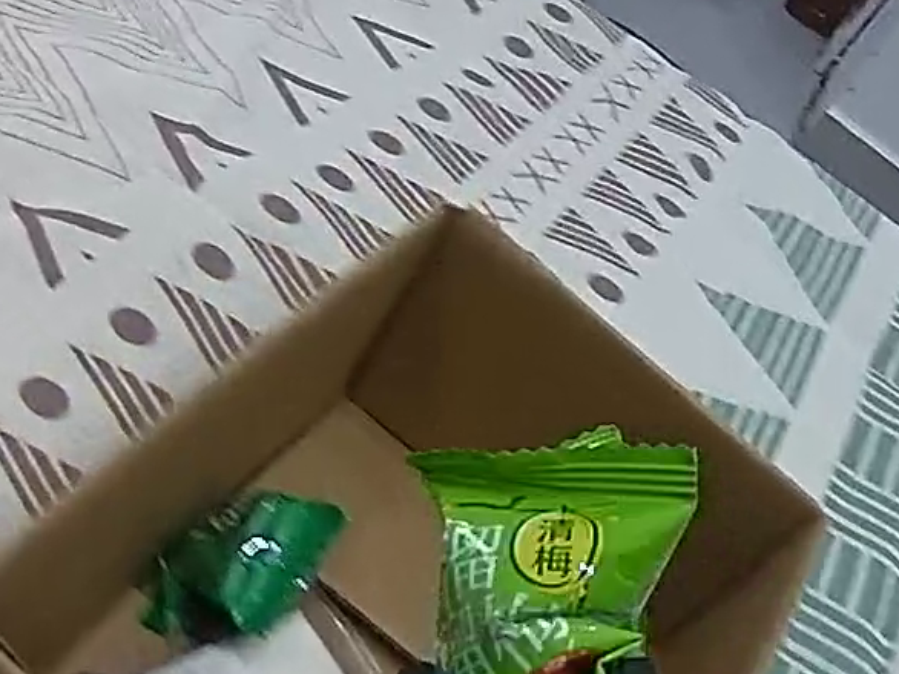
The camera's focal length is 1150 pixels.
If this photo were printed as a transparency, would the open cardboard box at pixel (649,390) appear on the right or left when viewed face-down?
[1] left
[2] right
[1] left
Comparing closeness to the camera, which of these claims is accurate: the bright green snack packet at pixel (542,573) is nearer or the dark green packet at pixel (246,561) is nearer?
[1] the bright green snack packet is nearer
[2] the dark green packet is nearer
[1] the bright green snack packet is nearer
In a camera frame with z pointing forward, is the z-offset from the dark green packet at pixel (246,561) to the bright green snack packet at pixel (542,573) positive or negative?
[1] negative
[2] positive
[1] negative
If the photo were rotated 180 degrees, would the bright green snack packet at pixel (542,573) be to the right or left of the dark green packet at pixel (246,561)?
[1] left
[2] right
[1] left
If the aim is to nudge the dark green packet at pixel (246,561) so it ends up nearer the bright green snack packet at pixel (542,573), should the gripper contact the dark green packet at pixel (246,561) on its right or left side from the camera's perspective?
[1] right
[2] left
[2] left
